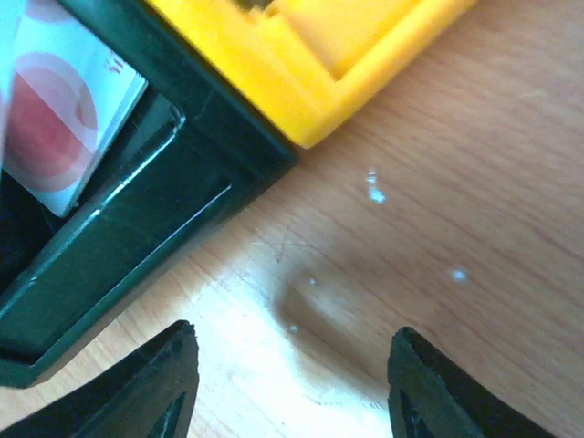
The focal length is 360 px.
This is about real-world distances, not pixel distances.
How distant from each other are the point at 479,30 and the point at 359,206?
58mm

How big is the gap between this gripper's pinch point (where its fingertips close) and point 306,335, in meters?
0.019

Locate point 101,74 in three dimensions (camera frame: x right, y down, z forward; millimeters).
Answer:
(-69, -52, 129)

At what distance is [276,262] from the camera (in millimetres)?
118

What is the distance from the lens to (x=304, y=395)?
114 millimetres

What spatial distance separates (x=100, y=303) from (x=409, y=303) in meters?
0.087

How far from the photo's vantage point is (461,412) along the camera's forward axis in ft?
0.183

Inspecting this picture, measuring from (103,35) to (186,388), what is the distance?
78 millimetres

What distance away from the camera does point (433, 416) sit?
6.6 centimetres

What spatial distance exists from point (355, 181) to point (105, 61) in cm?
9.9

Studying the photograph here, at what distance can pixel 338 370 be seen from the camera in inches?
4.33

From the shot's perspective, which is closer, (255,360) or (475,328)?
(475,328)

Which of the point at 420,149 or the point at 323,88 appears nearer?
the point at 323,88

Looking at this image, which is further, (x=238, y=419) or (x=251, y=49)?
(x=238, y=419)

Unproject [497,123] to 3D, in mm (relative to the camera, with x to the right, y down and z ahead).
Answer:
(55, -25, 95)

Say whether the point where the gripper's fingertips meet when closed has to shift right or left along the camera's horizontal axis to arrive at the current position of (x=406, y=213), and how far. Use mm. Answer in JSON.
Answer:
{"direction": "right", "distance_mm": 32}

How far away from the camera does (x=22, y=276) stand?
0.315ft

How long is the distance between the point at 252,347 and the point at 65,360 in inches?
2.27

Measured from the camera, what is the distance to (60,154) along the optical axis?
0.137 m

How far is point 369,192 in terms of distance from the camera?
0.107 metres

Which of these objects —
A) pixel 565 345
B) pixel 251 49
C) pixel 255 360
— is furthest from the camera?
pixel 255 360

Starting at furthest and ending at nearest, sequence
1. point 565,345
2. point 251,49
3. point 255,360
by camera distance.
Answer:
point 255,360
point 565,345
point 251,49

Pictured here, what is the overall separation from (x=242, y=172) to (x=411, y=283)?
5.8cm

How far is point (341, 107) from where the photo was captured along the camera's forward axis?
0.071 metres

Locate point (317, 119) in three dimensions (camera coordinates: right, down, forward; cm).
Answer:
(0.5, -1.9, 7.1)

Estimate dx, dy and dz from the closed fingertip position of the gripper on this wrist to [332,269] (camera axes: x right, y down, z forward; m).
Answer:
(0.011, -0.016, 0.015)

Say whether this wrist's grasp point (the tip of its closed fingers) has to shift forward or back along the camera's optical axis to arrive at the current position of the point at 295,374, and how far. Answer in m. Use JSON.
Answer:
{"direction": "forward", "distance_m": 0.019}
